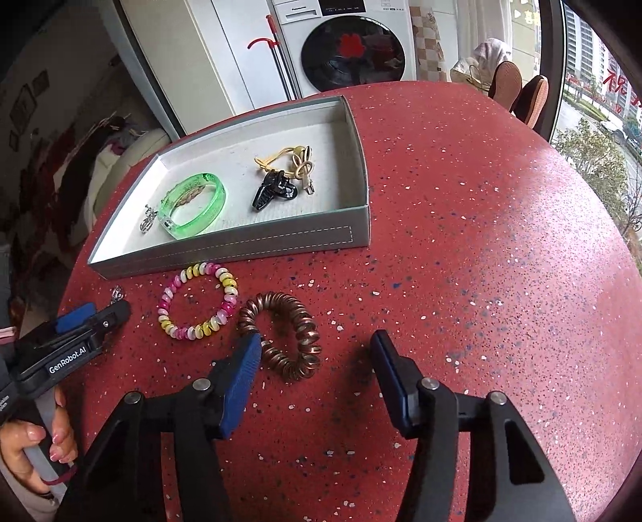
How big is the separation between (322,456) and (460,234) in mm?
163

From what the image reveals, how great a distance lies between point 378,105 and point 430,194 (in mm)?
209

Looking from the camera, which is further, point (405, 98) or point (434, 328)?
point (405, 98)

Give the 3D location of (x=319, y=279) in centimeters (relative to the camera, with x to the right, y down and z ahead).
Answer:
(0.3, 0.3, 15.6)

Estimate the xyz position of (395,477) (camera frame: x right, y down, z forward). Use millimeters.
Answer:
(40, 100, 86)

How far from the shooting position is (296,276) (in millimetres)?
161

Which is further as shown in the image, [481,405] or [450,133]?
[450,133]

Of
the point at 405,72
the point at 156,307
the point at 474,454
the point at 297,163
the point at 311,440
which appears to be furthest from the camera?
the point at 405,72

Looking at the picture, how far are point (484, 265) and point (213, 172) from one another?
0.945 ft

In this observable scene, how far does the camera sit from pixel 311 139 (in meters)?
0.250

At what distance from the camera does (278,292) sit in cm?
15.7

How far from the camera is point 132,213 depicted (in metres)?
0.257

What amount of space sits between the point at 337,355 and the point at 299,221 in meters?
0.078

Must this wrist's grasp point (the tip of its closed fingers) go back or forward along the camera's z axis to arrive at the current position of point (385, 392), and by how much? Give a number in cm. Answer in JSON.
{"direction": "back", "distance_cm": 4.3}

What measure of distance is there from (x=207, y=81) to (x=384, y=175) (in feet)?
3.203

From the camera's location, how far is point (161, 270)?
0.190 m

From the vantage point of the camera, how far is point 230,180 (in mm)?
238

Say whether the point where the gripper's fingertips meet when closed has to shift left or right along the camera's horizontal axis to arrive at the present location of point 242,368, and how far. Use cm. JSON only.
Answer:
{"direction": "left", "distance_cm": 2.9}

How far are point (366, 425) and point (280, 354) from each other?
0.200 feet

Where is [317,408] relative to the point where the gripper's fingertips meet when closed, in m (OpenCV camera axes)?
(0.001, 0.033, -0.014)

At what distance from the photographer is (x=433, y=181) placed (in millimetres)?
181

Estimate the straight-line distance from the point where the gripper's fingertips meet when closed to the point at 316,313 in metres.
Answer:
0.020

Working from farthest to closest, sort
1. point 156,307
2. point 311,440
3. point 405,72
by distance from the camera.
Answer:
point 405,72 > point 156,307 > point 311,440

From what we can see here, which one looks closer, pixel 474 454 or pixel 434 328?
pixel 474 454

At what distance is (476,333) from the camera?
115 millimetres

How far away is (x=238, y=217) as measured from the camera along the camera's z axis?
0.658 ft

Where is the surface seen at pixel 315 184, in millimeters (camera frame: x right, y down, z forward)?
(2, -77, 202)
